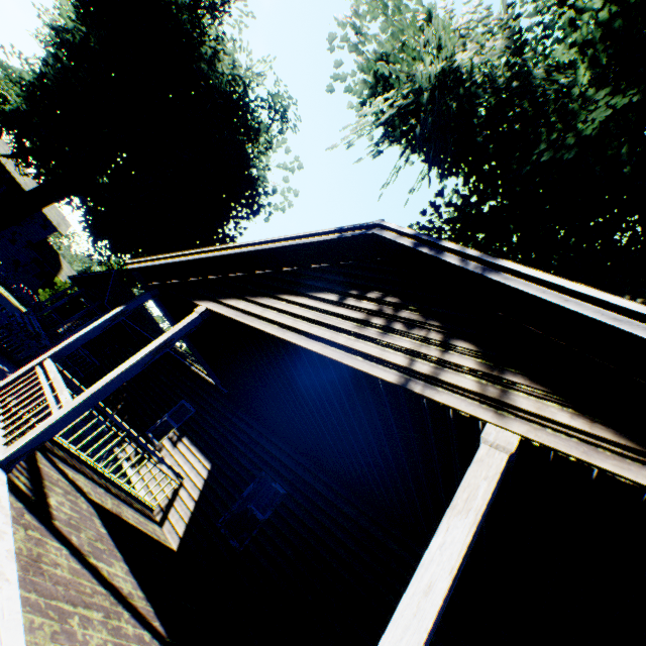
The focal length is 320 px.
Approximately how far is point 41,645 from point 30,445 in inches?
99.2

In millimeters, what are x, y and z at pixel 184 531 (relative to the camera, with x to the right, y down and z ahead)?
(-3451, 5183, 8031)

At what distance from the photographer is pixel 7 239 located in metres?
36.9

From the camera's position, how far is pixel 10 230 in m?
36.9

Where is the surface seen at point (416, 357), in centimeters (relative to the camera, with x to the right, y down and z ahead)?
(98, 37, 339)

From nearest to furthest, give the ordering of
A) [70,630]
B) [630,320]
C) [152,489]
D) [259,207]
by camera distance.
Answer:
[630,320]
[70,630]
[152,489]
[259,207]

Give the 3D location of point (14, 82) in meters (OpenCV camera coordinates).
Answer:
(-24.40, -19.05, 25.56)

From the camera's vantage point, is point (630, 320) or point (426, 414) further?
point (426, 414)

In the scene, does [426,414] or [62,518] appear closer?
[426,414]

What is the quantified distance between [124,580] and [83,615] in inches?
56.5

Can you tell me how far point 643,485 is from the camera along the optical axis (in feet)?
6.61

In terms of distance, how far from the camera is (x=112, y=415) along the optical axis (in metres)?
7.46

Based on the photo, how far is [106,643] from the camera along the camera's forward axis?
3.42 metres

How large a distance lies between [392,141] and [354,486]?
25.7 ft

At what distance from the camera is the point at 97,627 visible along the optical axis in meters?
3.50

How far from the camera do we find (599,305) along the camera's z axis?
250 centimetres

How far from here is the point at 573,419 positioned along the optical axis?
2.44 meters

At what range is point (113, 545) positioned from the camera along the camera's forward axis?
5.31 m

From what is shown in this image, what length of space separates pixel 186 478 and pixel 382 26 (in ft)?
38.7

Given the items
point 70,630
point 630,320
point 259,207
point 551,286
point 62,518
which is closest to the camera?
point 630,320

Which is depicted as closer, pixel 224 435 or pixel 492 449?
pixel 492 449

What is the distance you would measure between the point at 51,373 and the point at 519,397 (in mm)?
7221

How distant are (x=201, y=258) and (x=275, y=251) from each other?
1.74 meters
